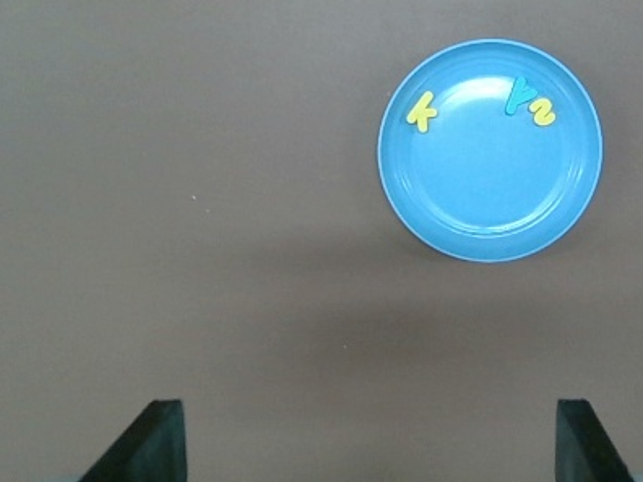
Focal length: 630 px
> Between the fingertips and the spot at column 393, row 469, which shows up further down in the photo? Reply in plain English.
In the photo, the spot at column 393, row 469 appears further down.
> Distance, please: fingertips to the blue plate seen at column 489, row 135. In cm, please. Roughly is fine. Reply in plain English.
The distance from the fingertips to the blue plate seen at column 489, row 135 is 42 cm.
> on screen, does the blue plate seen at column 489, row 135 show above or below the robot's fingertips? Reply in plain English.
In the shot, the blue plate seen at column 489, row 135 is above the robot's fingertips.
